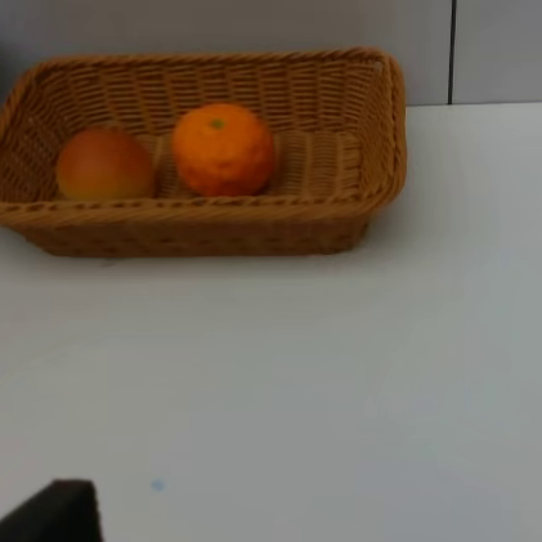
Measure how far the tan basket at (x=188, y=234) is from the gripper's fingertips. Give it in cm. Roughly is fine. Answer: Roughly 44 cm
